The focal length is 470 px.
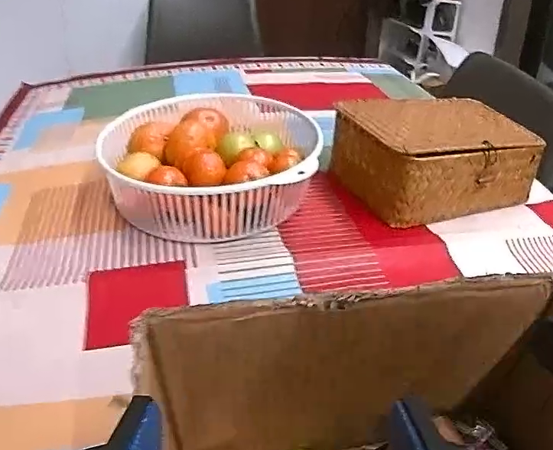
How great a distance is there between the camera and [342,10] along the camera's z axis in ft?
7.517

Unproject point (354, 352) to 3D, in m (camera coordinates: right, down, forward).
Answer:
(0.039, 0.063, 0.227)

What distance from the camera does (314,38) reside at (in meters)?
2.354

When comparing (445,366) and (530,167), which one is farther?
(530,167)

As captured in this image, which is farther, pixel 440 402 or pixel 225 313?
pixel 440 402

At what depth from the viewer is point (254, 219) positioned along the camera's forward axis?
0.474 meters

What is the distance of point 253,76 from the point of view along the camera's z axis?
0.960 meters

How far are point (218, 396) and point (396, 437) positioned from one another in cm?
13.8

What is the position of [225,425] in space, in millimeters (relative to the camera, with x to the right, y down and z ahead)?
(-29, 112, 246)

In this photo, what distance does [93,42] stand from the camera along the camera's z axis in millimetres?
1667

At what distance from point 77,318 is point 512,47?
191.3 cm

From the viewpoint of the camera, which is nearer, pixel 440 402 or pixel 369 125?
pixel 440 402

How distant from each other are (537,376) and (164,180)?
1.194 feet

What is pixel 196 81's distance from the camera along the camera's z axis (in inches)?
36.52

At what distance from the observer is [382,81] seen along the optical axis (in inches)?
38.54

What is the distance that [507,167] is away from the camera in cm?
53.4

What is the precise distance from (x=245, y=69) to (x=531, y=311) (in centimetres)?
88.0
